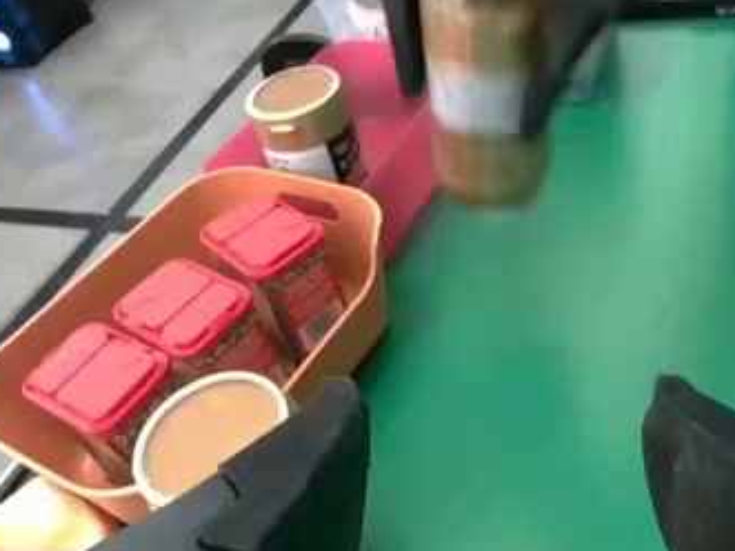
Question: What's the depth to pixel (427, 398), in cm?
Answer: approx. 40.1 cm

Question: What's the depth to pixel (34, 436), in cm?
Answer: approx. 37.0 cm

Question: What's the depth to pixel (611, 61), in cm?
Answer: approx. 63.2 cm

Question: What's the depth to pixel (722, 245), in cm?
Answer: approx. 43.5 cm

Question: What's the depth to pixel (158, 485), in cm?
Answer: approx. 26.2 cm

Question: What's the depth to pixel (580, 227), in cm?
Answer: approx. 48.2 cm

